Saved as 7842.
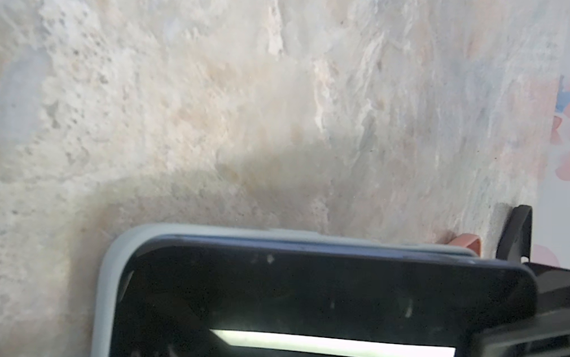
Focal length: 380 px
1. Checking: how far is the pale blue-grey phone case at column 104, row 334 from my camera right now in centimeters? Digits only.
8.1
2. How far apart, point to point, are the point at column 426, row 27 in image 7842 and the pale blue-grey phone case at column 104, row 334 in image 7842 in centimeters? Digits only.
23.0
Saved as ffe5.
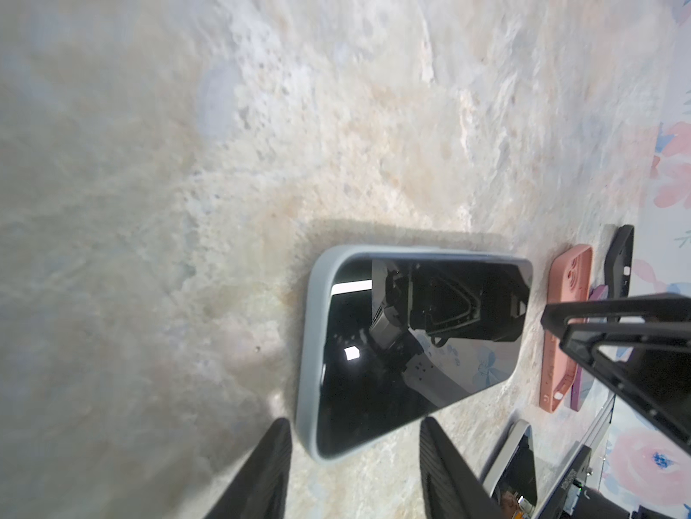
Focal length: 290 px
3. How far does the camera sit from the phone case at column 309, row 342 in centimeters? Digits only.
9.6
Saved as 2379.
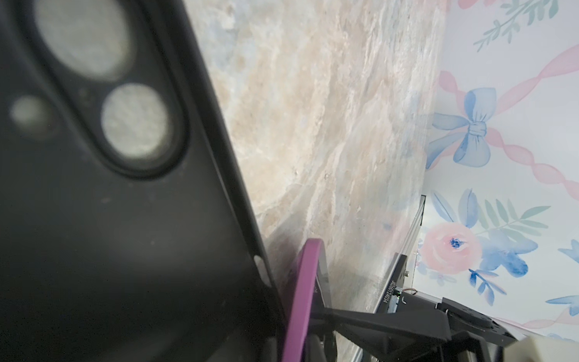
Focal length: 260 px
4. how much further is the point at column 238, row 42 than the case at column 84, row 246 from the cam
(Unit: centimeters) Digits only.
3.1
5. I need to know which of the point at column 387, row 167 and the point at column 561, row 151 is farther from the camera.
point at column 561, row 151
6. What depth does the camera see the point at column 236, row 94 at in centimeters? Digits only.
8.7
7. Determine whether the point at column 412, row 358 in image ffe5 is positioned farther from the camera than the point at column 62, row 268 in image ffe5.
yes
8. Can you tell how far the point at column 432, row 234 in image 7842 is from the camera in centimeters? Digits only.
29.0
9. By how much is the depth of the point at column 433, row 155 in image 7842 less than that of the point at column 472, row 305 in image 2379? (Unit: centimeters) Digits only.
36.6
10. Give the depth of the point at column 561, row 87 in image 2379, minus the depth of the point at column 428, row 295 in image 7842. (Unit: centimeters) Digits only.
30.2
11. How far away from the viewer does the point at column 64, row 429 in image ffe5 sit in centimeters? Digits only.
6.7
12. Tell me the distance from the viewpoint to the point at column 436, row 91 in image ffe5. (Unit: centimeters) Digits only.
12.7
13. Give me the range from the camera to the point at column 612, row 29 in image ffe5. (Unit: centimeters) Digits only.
25.6
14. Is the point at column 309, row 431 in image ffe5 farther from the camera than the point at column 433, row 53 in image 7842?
no
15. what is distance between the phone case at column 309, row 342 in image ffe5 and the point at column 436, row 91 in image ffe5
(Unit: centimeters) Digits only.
11.3
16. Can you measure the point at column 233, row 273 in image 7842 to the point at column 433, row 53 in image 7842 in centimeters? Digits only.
20.4
